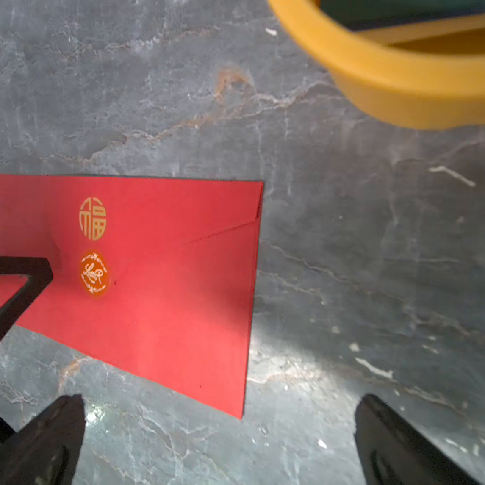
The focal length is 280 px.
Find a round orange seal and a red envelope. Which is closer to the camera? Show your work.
Round orange seal: at (93, 274), depth ≈ 18.5 cm
Red envelope: at (163, 303), depth ≈ 16.2 cm
Comparison: 16.2 < 18.5
Answer: red envelope
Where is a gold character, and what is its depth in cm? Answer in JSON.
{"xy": [92, 217], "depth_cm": 18.3}
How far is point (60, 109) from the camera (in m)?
0.191
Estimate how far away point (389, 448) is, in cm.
7.7
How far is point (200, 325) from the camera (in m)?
0.152
